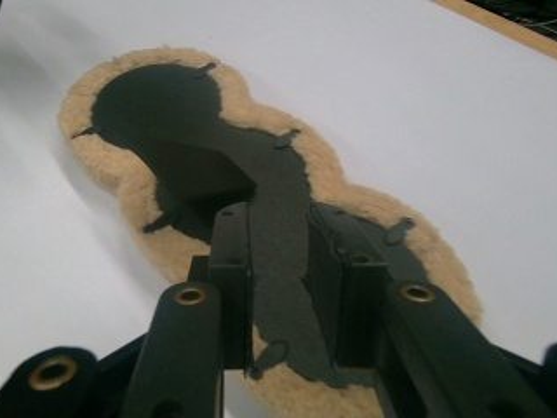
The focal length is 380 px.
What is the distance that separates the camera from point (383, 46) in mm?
344

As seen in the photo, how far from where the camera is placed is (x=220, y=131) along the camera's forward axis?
0.777 ft

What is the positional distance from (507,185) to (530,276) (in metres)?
0.066

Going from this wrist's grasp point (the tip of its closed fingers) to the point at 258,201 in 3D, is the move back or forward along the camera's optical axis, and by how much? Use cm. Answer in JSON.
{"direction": "forward", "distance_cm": 9.6}

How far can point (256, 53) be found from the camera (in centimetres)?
32.4

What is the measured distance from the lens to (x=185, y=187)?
201 mm

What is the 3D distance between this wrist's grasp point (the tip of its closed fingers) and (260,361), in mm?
75

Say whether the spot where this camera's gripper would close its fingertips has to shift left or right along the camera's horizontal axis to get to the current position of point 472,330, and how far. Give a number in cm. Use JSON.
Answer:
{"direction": "right", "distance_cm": 3.2}

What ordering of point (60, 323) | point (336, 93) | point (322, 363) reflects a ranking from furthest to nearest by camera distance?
point (336, 93), point (60, 323), point (322, 363)

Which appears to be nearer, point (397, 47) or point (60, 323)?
point (60, 323)

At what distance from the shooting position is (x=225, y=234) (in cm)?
8.7

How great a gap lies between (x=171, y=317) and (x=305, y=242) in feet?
0.444

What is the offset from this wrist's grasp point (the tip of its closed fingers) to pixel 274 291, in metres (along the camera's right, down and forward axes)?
(-0.001, 0.030, 0.066)

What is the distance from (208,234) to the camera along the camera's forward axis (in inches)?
7.52

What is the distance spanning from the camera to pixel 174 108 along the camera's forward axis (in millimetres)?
245

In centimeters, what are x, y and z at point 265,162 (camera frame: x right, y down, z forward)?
(-0.8, -2.7, 22.5)

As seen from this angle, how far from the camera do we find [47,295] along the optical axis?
0.195m

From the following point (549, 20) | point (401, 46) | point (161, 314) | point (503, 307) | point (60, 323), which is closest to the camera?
point (161, 314)

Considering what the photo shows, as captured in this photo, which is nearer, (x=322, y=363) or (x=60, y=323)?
(x=322, y=363)

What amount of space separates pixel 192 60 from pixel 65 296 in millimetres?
183

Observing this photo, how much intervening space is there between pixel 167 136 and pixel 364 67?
0.607 feet

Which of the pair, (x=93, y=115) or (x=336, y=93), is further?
(x=336, y=93)

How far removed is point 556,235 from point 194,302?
0.257 meters

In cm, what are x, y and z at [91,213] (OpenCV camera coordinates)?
(-11.6, 0.3, 22.5)

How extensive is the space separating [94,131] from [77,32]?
16.1 centimetres

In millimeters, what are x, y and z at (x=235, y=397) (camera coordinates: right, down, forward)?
(-21, 90, 177)

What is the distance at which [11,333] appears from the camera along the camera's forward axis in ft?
0.599
